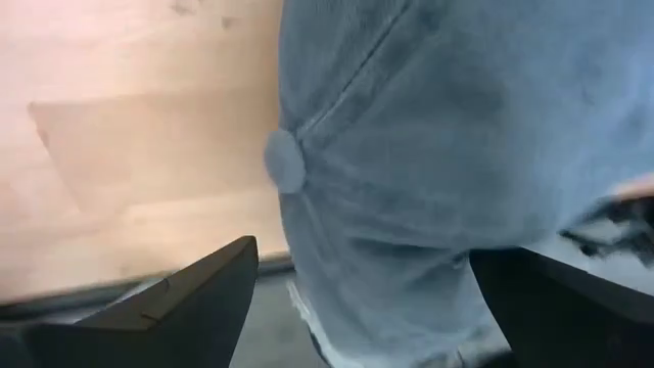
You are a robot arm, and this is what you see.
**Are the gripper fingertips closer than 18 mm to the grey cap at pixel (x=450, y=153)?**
No.

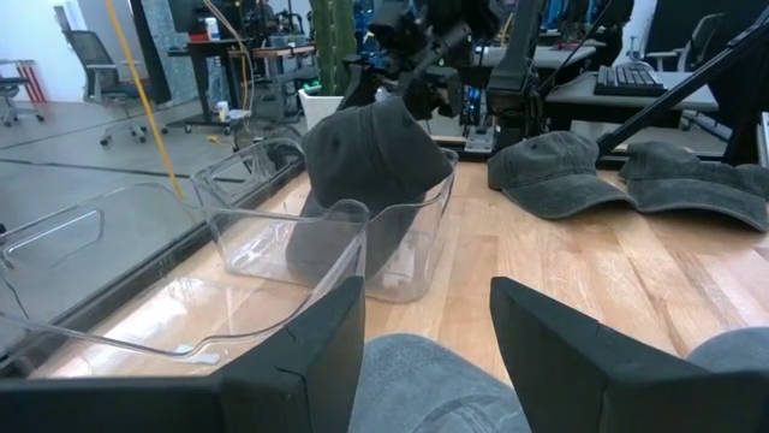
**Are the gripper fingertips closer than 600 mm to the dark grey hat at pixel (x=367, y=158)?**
Yes.

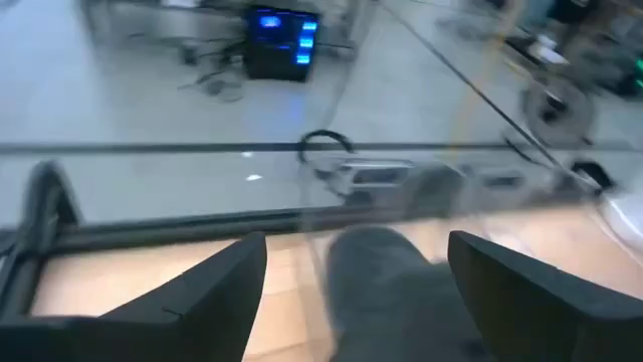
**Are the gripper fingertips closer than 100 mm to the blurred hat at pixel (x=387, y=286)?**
No.

